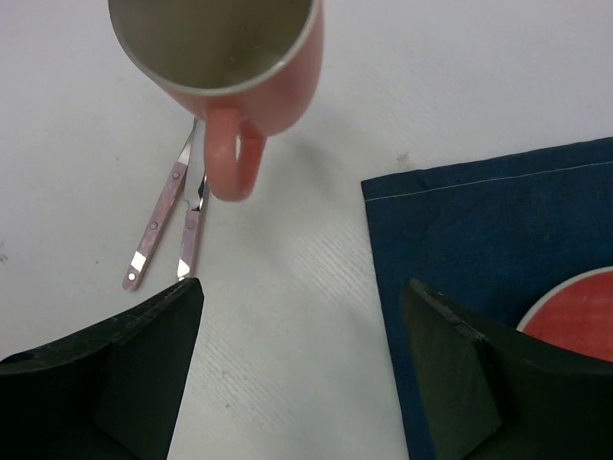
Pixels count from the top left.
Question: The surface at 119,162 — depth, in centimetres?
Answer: about 34.2 cm

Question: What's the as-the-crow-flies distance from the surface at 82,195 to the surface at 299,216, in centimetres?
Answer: about 19.1 cm

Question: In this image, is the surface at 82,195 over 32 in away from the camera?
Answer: no

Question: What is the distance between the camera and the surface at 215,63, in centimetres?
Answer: about 19.9 cm

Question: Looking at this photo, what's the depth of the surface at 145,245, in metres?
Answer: about 0.323 m

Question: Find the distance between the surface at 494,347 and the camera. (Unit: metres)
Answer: about 0.080 m

